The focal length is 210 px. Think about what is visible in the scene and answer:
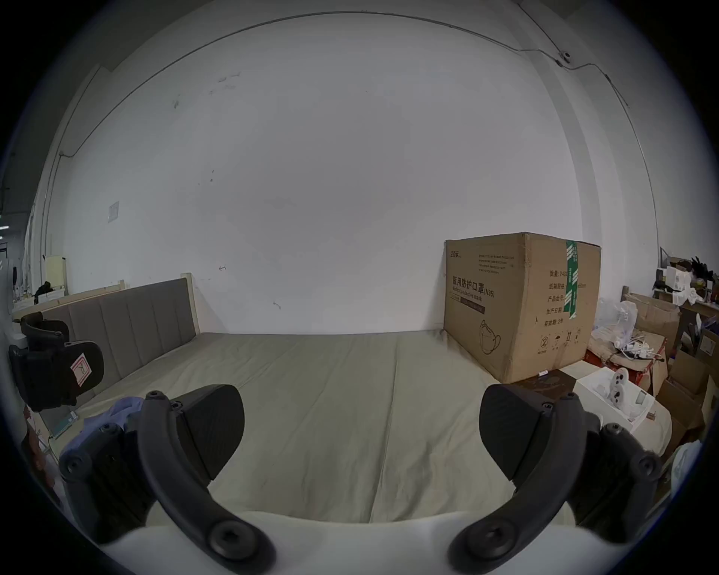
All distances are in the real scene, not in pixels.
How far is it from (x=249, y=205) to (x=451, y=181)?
1.119 meters

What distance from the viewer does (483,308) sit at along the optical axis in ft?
2.422

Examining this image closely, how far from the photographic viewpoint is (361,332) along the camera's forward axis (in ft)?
3.749

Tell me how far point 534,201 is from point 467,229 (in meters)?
0.633

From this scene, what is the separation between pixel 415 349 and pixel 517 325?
46.0 centimetres

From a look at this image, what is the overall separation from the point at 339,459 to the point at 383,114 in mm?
1476

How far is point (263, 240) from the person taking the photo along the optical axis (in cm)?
104.5

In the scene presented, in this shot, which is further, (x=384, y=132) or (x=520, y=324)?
(x=384, y=132)

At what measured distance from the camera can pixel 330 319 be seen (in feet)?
3.685

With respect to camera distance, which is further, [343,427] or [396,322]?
[396,322]

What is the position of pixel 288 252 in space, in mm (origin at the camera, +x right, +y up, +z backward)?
(-370, 187, -1061)

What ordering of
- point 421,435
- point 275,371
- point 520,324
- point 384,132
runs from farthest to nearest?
point 384,132 → point 275,371 → point 520,324 → point 421,435

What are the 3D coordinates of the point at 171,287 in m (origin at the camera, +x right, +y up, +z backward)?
(-1.025, 0.003, -0.864)

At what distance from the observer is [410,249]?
3.554ft

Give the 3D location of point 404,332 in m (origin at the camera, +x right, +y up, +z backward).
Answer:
(0.242, -0.238, -1.109)

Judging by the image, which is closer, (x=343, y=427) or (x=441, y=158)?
(x=343, y=427)

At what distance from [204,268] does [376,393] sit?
116.2 cm

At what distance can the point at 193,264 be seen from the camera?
3.410 ft

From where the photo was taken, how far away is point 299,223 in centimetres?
104.0

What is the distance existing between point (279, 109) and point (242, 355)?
4.478ft

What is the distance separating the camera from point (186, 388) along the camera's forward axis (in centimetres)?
52.4

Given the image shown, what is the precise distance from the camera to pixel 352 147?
0.978 metres

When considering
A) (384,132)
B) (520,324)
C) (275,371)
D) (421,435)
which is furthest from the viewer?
(384,132)
